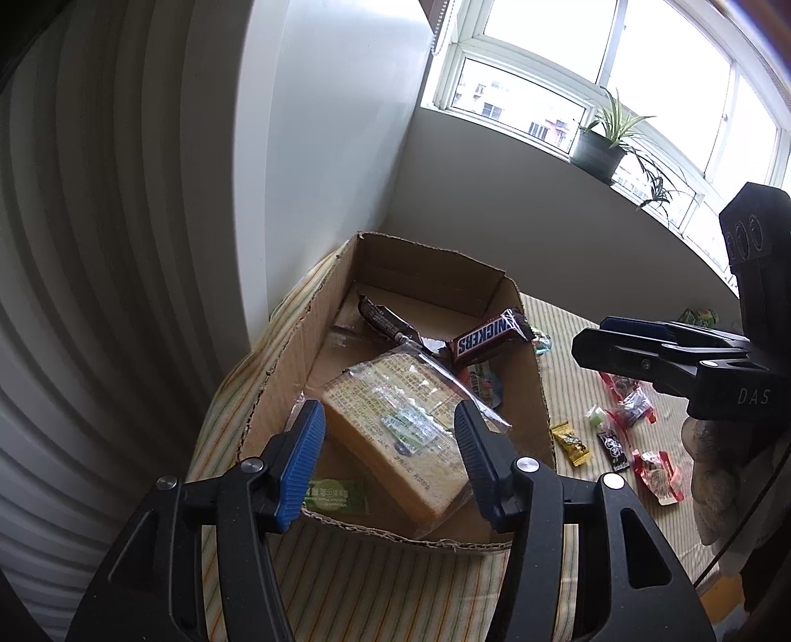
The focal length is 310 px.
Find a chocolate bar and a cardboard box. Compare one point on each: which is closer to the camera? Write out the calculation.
Chocolate bar: pixel (479, 344), depth ≈ 24.6 cm
Cardboard box: pixel (446, 293), depth ≈ 32.2 cm
Compare the depths: 24.6 < 32.2
Answer: chocolate bar
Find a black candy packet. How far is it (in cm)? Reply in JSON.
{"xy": [608, 437], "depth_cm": 24.2}
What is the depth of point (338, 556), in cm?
14.2
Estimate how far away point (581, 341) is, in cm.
12.3
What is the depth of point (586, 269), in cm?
74.6
